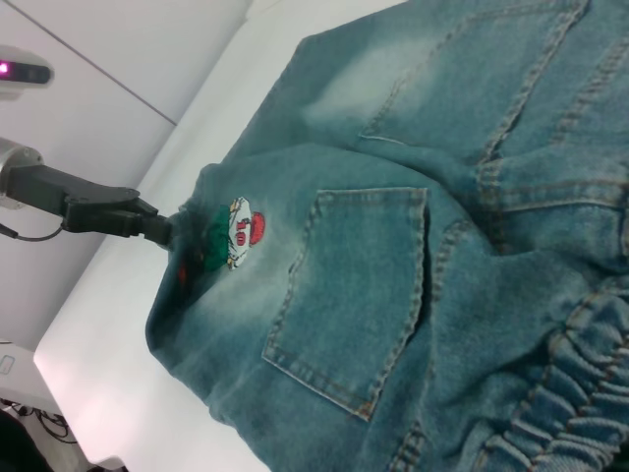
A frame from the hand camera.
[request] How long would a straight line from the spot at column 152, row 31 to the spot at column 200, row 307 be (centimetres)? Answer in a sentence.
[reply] distance from the spot at column 152, row 31 to the spot at column 200, row 307 is roughly 56.9 cm
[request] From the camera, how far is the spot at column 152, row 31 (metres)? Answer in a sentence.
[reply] The range from the camera to the spot at column 152, row 31 is 0.882 m.
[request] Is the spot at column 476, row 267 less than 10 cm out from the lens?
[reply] Nope.
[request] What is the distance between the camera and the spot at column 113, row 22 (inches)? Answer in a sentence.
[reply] From the viewpoint of this photo, the spot at column 113, row 22 is 33.6 in away.
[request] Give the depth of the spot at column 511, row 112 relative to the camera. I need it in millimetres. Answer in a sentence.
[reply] The spot at column 511, row 112 is at a depth of 308 mm.
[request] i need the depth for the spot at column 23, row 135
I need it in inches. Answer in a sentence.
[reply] The spot at column 23, row 135 has a depth from the camera of 32.0 in.
